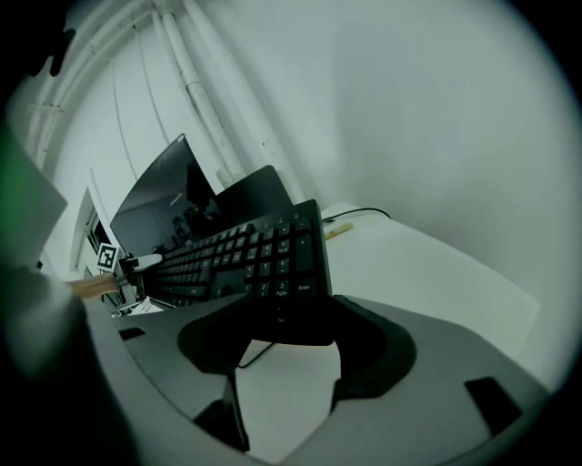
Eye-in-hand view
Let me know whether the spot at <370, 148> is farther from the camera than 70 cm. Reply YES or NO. NO
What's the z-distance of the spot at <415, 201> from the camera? Depth: 23.6 cm.
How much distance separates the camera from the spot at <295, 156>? Approximately 55.0 cm.
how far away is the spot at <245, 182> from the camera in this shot About 47.3 cm.
